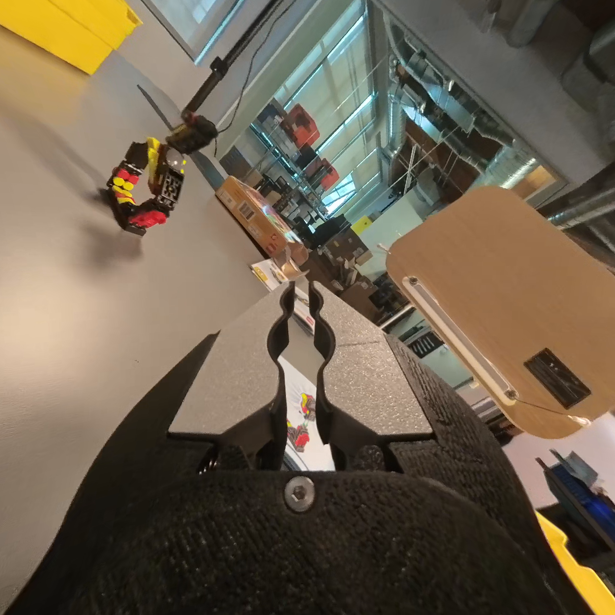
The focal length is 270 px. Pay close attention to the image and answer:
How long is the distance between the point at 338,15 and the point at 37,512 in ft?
13.84

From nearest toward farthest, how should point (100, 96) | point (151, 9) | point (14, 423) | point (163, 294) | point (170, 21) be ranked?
point (14, 423) < point (163, 294) < point (100, 96) < point (151, 9) < point (170, 21)

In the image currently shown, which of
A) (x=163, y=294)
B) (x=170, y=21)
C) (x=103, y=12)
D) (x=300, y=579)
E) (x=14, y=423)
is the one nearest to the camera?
(x=300, y=579)

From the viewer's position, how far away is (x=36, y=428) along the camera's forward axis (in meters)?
0.10

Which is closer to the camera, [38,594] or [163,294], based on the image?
[38,594]

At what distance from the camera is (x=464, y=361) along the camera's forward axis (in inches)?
14.87

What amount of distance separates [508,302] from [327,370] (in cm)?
42.0

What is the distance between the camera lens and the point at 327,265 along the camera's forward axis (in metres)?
2.98

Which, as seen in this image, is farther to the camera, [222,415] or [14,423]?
[14,423]

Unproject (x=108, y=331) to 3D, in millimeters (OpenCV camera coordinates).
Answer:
(-113, 14, 151)

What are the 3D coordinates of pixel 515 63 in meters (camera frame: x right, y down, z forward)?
(1.727, -2.029, 2.265)

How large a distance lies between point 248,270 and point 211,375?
0.31 m

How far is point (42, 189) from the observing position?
0.18m

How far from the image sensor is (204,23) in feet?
8.39

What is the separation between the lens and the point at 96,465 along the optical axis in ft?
0.19

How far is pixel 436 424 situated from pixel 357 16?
5.15 m

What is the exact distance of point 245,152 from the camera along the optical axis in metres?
4.05

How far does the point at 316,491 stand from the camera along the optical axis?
5.1 cm

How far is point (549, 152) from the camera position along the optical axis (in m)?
2.23

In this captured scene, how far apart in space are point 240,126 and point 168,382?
154.31 inches

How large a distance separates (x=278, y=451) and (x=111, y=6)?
52.2 cm

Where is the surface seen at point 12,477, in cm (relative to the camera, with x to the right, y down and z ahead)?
(-10.0, 5.8, 8.9)

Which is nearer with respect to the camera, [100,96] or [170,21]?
[100,96]
